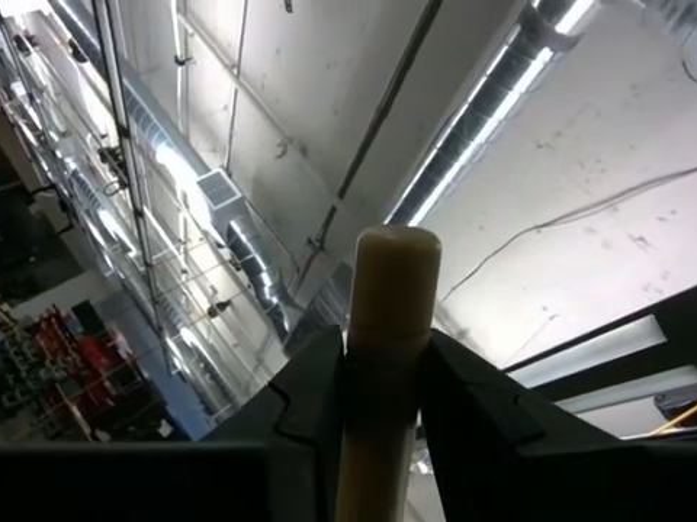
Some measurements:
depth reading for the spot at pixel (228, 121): 11.7 ft
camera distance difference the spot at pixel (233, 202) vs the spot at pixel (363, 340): 12.2 ft
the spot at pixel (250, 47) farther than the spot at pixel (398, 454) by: 9.3 ft
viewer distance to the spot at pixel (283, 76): 9.4 ft
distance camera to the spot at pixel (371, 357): 0.3 ft
